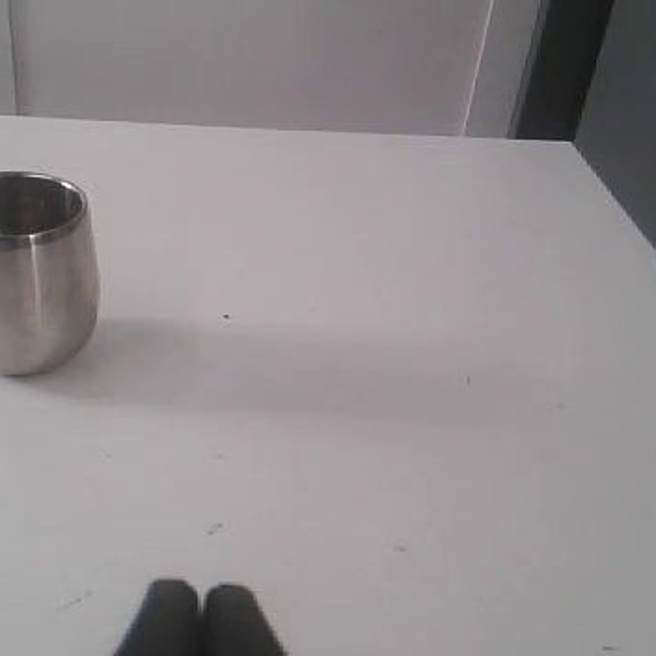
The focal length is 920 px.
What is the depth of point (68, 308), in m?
0.41
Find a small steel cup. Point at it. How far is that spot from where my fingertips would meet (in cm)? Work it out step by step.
Where the fingertips would meet: at (197, 651), depth ≈ 12.0 cm
Small steel cup: at (6, 317), depth ≈ 40.4 cm
Forward = object depth - fingertip depth = 40.4 - 12.0 = 28.4 cm
Right of the fingertips ≈ -8.5 cm
Down from the fingertips ≈ -7.1 cm
Total distance = sqrt(forward^2 + right^2 + down^2) = sqrt(28.4^2 + (-8.5)^2 + (-7.1)^2) = 30.5 cm
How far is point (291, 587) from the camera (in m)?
0.34
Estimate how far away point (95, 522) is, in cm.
35.9
